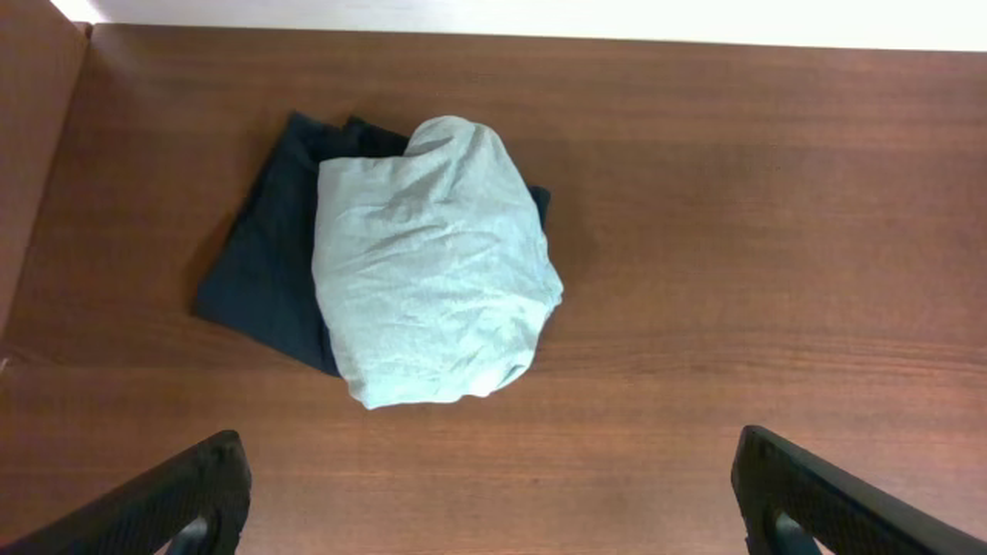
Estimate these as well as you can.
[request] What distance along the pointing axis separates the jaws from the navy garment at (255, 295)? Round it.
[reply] About 35 cm.
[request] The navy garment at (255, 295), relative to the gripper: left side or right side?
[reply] Left.
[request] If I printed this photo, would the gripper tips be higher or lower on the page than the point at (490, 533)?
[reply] Higher.
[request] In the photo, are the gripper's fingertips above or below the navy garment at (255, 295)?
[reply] Below.
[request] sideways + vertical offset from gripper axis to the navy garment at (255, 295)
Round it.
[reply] Left by 23 cm, then down by 15 cm.
